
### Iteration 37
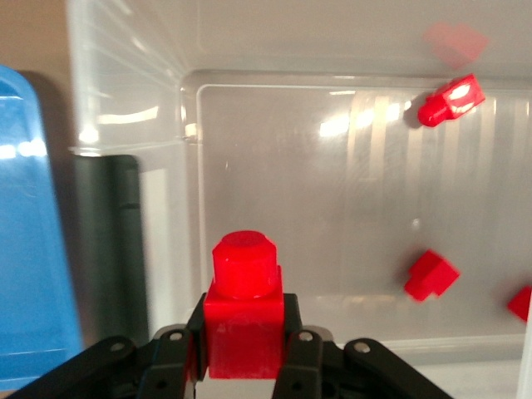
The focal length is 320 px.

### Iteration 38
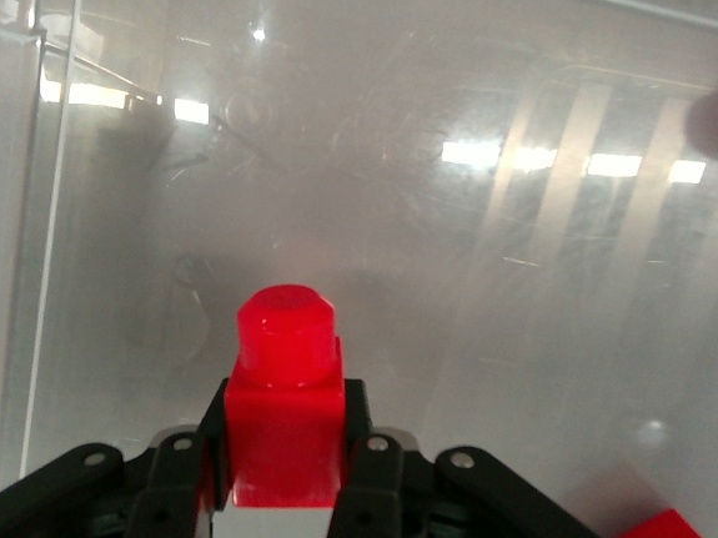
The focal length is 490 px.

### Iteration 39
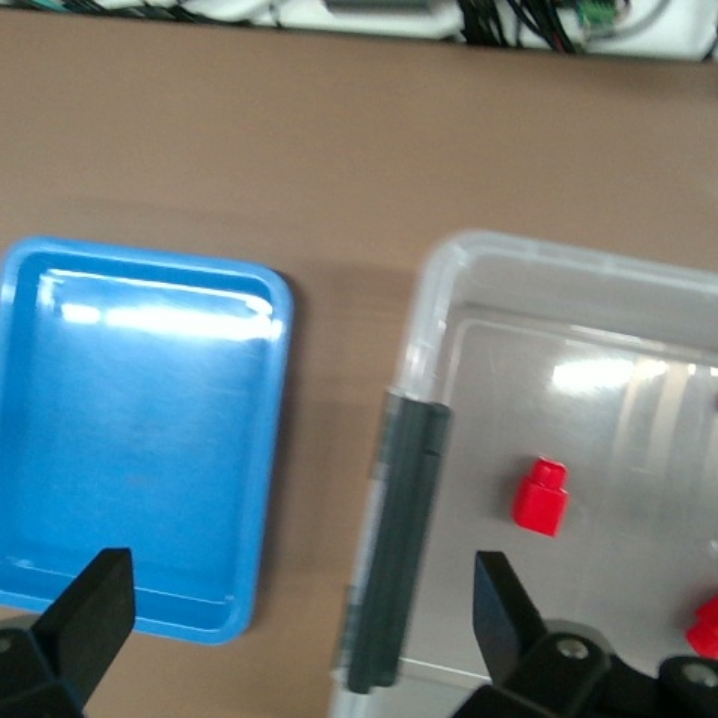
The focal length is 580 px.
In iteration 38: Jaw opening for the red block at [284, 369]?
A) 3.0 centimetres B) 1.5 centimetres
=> A
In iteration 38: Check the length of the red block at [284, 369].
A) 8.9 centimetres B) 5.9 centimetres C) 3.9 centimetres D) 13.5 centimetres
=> B
